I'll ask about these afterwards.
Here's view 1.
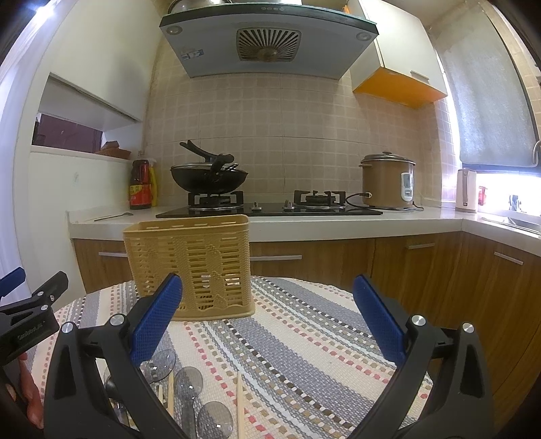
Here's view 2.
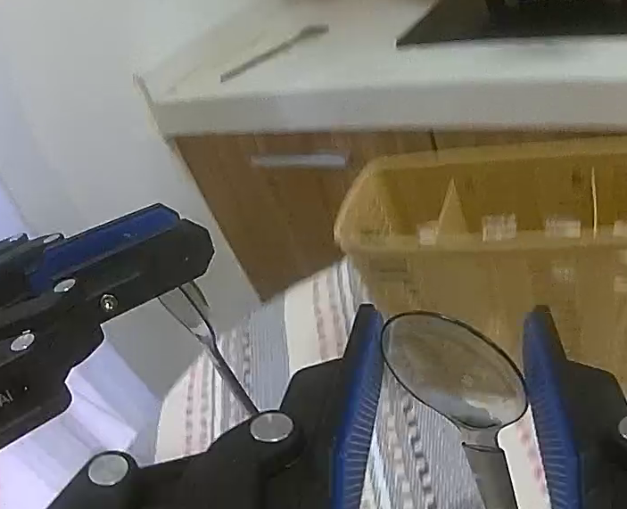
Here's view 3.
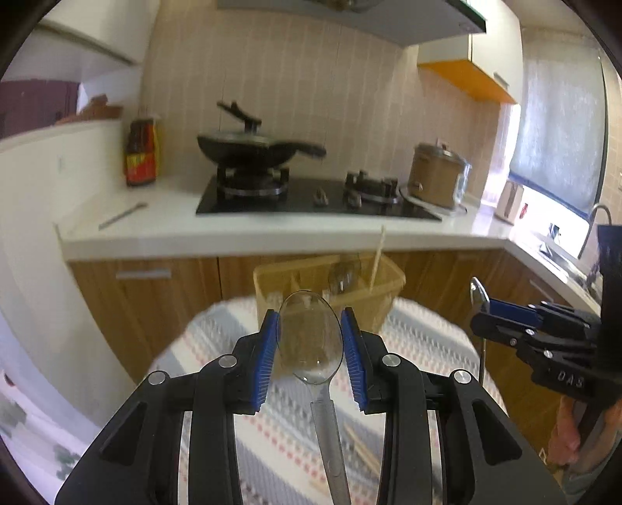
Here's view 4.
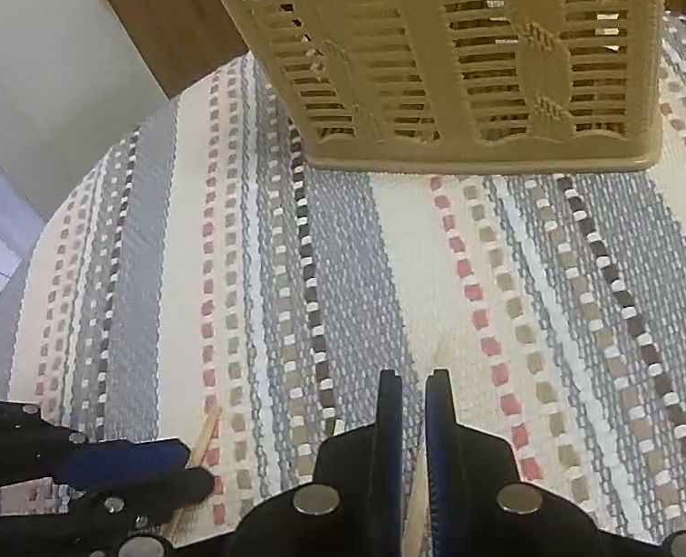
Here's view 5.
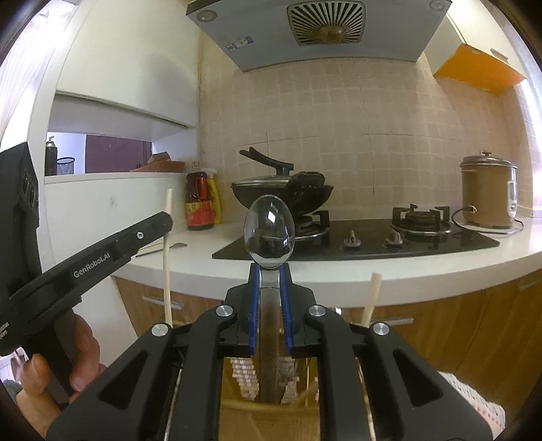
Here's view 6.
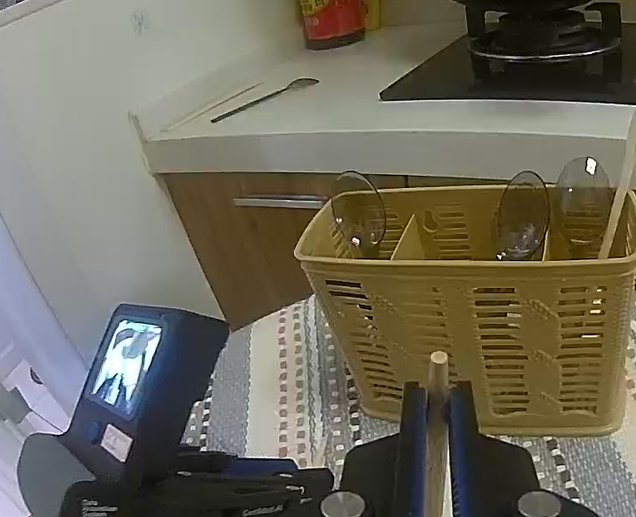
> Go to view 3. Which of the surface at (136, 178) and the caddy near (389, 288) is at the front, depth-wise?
It's the caddy near (389, 288).
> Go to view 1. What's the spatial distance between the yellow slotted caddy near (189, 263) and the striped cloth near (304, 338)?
Best guess: 18.1cm.
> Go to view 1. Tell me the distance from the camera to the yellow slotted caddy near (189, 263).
25.8cm, roughly.
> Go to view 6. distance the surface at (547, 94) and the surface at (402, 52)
Straight line: 35.1cm.
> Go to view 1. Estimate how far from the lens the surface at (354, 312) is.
Around 28.1cm.
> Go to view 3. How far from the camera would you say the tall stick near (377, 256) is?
33.6cm.
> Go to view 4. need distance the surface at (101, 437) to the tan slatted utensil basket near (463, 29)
The distance is about 24.9cm.
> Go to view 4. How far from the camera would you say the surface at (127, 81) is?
Its depth is about 69.0cm.
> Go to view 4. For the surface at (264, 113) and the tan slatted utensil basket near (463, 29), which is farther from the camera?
The surface at (264, 113), it's more distant.
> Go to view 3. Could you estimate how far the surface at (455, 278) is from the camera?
About 76.7cm from the camera.
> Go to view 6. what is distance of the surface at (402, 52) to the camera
About 79.3cm.
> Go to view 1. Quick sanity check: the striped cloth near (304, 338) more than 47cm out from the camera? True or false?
False
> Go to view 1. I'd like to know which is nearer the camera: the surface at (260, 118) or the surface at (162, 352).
The surface at (162, 352) is closest.
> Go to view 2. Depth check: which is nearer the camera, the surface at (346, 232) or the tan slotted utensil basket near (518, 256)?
The tan slotted utensil basket near (518, 256) is nearer.
